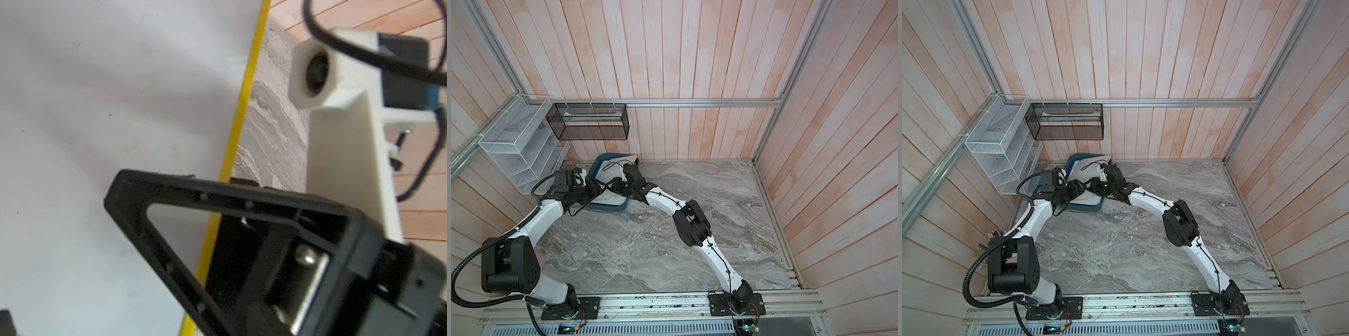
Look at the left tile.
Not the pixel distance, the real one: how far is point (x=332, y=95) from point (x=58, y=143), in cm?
11.9 cm.

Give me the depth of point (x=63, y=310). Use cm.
13.9 cm.

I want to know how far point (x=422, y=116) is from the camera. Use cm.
15.1 cm.

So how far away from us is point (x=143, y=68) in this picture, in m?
0.178 m.

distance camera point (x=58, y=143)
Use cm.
14.8 cm.

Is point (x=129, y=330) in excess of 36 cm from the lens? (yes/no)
No.

